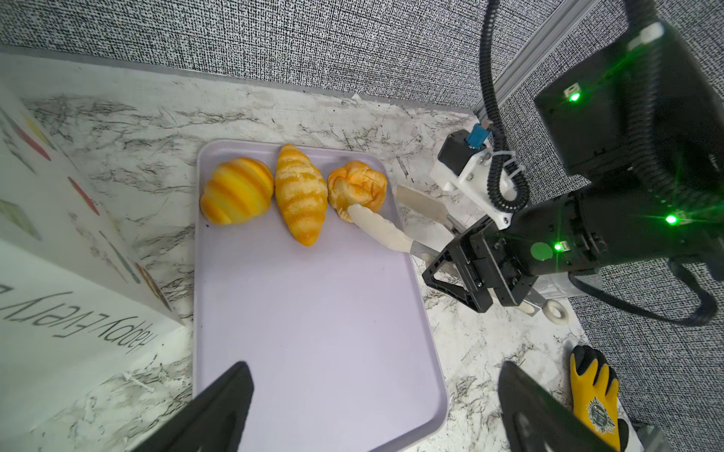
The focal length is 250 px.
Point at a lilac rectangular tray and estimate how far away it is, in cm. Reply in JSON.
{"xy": [318, 313], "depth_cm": 30.4}
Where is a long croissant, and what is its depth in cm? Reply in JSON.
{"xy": [300, 184], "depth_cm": 31.1}
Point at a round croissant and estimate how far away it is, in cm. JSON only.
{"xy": [358, 184], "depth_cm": 35.1}
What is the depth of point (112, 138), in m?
0.29
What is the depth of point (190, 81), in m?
0.36
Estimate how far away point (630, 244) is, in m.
0.16
